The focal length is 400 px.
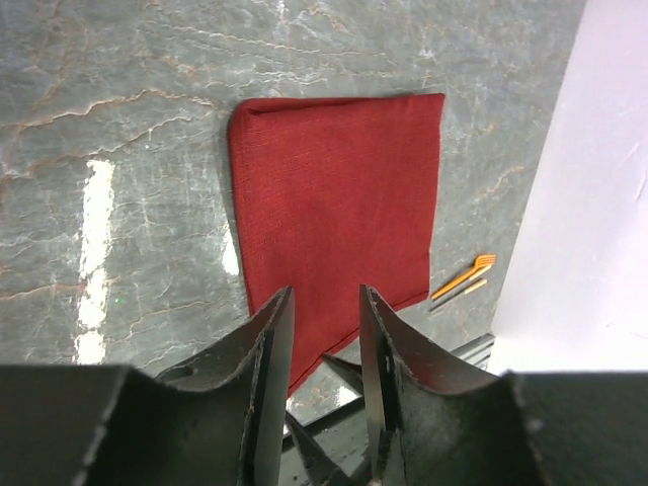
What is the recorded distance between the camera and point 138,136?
0.732ft

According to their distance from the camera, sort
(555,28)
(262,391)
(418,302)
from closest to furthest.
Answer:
(262,391) < (418,302) < (555,28)

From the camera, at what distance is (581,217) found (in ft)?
2.423

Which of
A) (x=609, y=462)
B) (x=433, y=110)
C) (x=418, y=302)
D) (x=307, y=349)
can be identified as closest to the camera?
(x=609, y=462)

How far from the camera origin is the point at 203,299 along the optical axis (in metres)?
0.287

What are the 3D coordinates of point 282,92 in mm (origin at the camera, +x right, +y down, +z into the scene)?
(-34, -110, 286)

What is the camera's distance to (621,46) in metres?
0.695

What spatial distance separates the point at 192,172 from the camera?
253mm

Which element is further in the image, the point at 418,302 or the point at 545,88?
the point at 545,88

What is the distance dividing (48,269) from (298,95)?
0.199 meters

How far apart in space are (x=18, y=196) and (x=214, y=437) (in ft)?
0.647

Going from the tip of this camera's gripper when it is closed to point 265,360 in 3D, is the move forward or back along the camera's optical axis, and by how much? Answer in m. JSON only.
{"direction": "back", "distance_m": 0.061}

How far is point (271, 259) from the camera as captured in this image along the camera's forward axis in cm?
32.0

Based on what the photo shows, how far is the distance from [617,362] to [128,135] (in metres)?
0.858

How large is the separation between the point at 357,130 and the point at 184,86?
0.156 m

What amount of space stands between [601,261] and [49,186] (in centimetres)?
83.0

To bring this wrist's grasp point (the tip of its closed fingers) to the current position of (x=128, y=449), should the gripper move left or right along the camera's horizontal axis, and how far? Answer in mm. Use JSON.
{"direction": "left", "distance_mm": 18}

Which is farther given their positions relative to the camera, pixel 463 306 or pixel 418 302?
pixel 463 306

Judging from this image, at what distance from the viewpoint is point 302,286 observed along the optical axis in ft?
1.164

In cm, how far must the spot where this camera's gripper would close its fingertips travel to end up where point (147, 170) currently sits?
14.8

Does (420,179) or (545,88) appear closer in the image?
(420,179)

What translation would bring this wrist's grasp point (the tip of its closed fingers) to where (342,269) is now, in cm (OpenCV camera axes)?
(1.4, 0.6, 24.0)

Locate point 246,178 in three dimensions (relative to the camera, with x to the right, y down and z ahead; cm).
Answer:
(-5.7, -4.5, 27.4)

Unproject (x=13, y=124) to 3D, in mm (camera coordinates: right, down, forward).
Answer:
(-147, -56, 182)

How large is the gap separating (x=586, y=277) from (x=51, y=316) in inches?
32.40

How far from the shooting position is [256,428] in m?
0.080

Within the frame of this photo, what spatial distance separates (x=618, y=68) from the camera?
0.698 metres
